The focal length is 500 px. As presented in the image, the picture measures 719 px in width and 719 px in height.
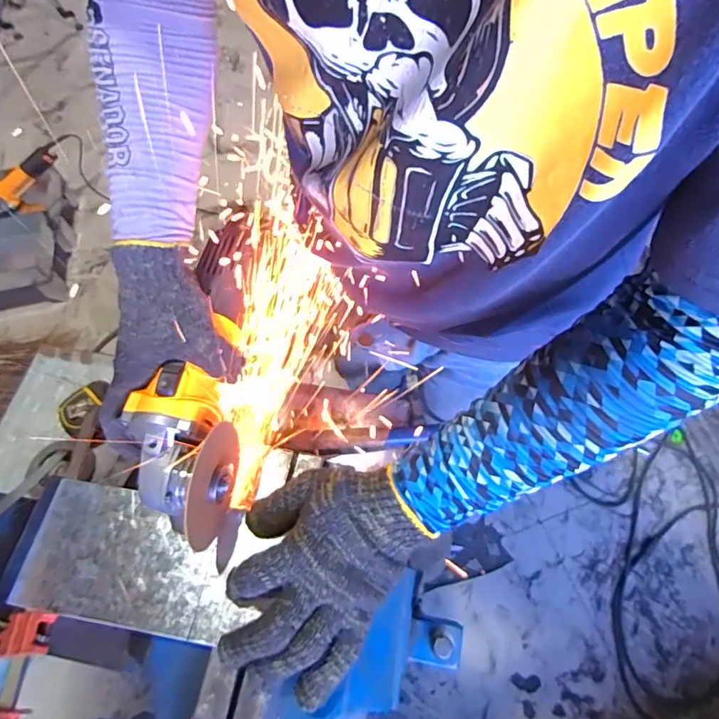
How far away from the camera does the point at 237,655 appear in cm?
35.2

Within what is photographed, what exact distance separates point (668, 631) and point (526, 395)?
105.4cm

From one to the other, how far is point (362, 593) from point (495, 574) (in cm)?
85.7

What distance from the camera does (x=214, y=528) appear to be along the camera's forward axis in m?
0.400

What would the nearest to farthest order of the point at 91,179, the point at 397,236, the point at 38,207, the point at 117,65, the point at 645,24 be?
1. the point at 645,24
2. the point at 397,236
3. the point at 117,65
4. the point at 38,207
5. the point at 91,179

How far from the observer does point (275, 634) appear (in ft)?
1.113

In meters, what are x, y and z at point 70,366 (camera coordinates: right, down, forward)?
(-0.459, 0.011, 0.790)

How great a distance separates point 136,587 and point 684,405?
40.2cm

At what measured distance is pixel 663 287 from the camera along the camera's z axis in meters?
0.248

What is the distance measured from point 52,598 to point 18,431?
0.454 meters

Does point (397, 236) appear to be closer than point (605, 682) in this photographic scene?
Yes

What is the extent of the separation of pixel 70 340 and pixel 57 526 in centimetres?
117.7

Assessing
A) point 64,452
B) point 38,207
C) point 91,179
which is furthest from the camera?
point 91,179

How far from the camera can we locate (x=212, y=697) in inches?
14.19

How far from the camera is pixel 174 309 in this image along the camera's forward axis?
384 millimetres

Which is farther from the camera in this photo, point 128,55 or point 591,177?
point 128,55

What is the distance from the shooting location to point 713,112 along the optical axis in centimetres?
18.8

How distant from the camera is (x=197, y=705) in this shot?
1.175 feet

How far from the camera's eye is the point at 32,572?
1.307 ft

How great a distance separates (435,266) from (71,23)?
2.665 meters

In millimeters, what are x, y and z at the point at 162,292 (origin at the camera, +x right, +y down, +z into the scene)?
(-153, -52, 384)

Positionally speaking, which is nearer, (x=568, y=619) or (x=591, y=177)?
(x=591, y=177)

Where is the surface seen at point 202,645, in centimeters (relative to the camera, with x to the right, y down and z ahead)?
(-11.8, 21.5, 37.6)
